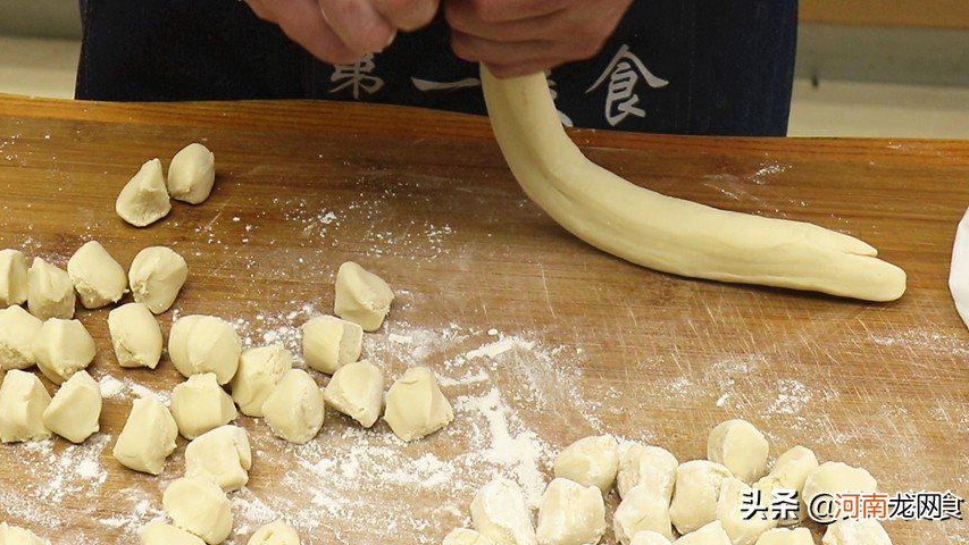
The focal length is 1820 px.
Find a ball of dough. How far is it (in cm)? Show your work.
Location: (147, 436)
Opposite edges: (139, 470), (156, 399)
Size in pixels = √((156 - 139)² + (470 - 399)²) = 73 px
True size ≈ 2.8 cm
Depth = focal length × true size / size in pixels = 1820 × 2.8 / 73 = 69.8 cm
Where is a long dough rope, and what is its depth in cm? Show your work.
Location: (666, 216)
Opposite edges: (496, 139), (891, 300)
Size in pixels = √((891 - 496)² + (300 - 139)²) = 427 px
True size ≈ 18.0 cm
Depth = focal length × true size / size in pixels = 1820 × 18.0 / 427 = 76.7 cm
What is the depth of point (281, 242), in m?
0.789
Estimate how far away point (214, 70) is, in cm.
88.5
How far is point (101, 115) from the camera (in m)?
0.860
